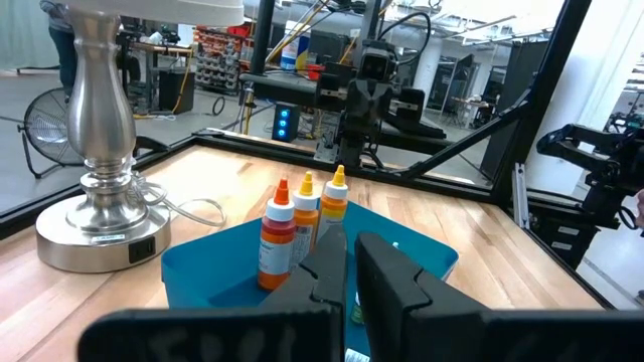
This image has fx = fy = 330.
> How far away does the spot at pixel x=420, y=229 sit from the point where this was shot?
around 65.2 centimeters
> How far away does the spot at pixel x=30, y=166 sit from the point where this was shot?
around 211.5 centimeters
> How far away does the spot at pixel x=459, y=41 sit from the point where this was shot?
around 433.2 centimeters
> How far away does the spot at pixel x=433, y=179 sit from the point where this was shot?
around 94.3 centimeters
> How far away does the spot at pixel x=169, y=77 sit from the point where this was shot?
around 386.0 centimeters
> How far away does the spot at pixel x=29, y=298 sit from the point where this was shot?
around 32.8 centimeters
